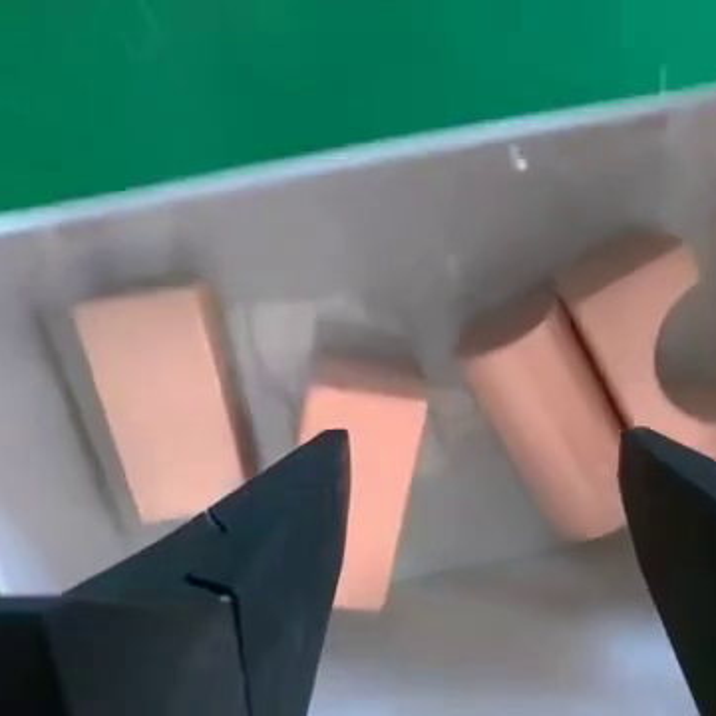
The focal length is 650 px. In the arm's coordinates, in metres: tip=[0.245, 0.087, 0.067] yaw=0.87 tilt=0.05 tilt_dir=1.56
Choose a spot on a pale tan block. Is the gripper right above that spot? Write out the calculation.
Pale tan block: pixel (530, 374)
Where the gripper would land: (473, 352)
Gap right in the image ≈ 0.014 m
Gap up in the image ≈ -0.005 m
Image right, in the arm's axes = (cos(yaw), sin(yaw)) = (cos(0.87), sin(0.87)) = (0.645, 0.764)
Image up, in the arm's axes = (-sin(yaw), cos(yaw)) = (-0.764, 0.645)
Move = gap right × image right + gap up × image up = 0.014 × (0.645, 0.764) + (-0.005) × (-0.764, 0.645) = (0.013, 0.007) m
New position = tip + move = (0.245, 0.087) + (0.013, 0.007) = (0.258, 0.094) m
Distance to move = √(0.013² + 0.007²) = 0.015 m
Lined up (within 0.02 m)? 0.015 < 0.02, so yes
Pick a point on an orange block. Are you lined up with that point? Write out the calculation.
Orange block: pixel (150, 335)
Where the gripper would land: (473, 352)
Gap right in the image ≈ -0.080 m
Gap up in the image ≈ 0.005 m
Image right, in the arm's axes = (cos(yaw), sin(yaw)) = (cos(0.87), sin(0.87)) = (0.645, 0.764)
Image up, in the arm's axes = (-sin(yaw), cos(yaw)) = (-0.764, 0.645)
Move = gap right × image right + gap up × image up = -0.080 × (0.645, 0.764) + 0.005 × (-0.764, 0.645) = (-0.055, -0.058) m
New position = tip + move = (0.245, 0.087) + (-0.055, -0.058) = (0.190, 0.029) m
Distance to move = √((-0.055)² + (-0.058)²) = 0.080 m
Lined up (within 0.02 m)? 0.080 ≥ 0.02, so no
